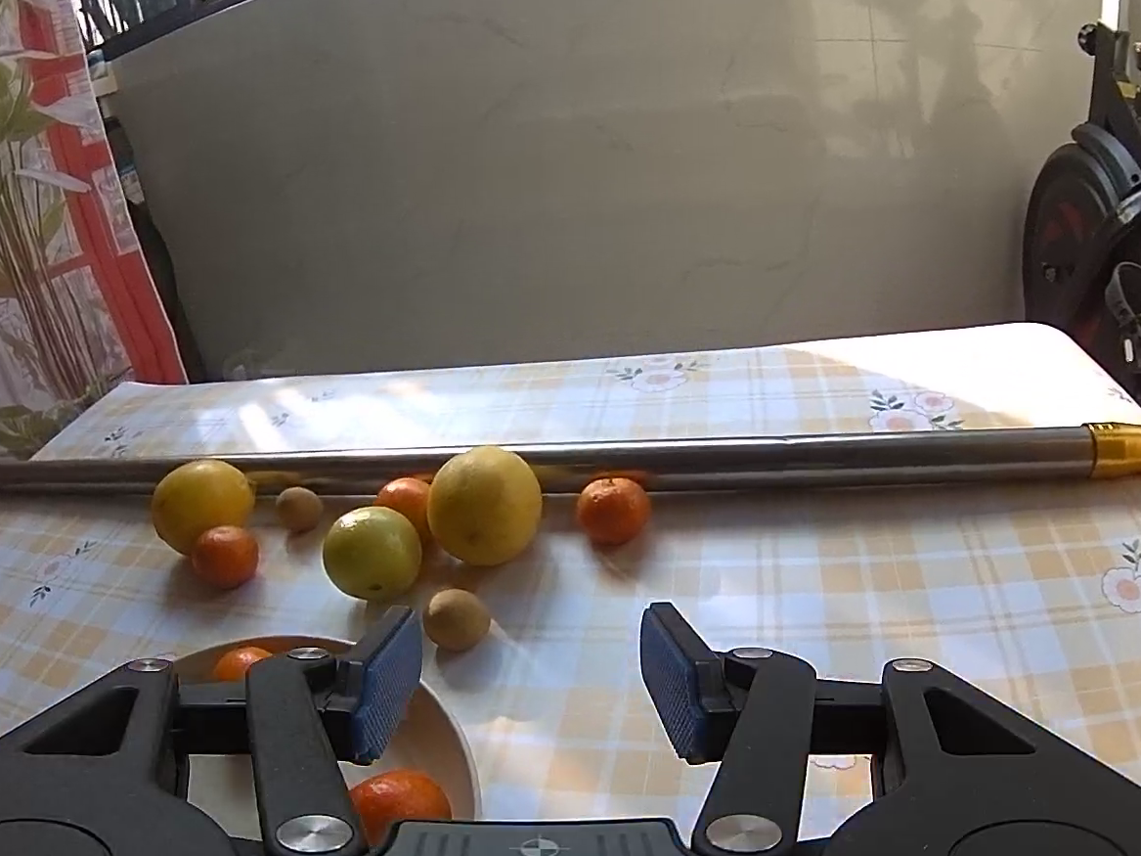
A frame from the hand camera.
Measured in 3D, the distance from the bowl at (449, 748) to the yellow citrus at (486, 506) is 124 mm.
